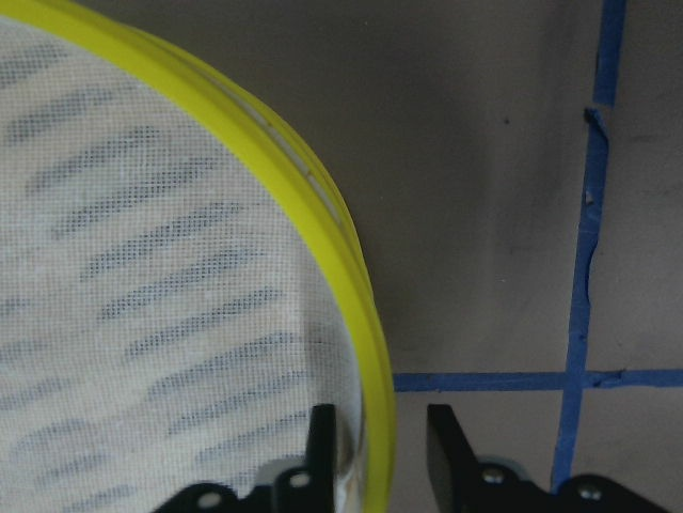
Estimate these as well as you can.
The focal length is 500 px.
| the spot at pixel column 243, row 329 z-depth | 0.141 metres. |
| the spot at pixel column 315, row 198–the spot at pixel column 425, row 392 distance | 0.161 metres. |
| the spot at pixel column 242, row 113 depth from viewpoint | 0.114 metres. |
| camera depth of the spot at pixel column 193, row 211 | 0.135 metres. |
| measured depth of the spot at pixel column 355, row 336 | 0.120 metres. |
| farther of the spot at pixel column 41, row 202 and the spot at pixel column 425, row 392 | The spot at pixel column 425, row 392. |
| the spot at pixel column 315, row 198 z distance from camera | 0.117 metres. |
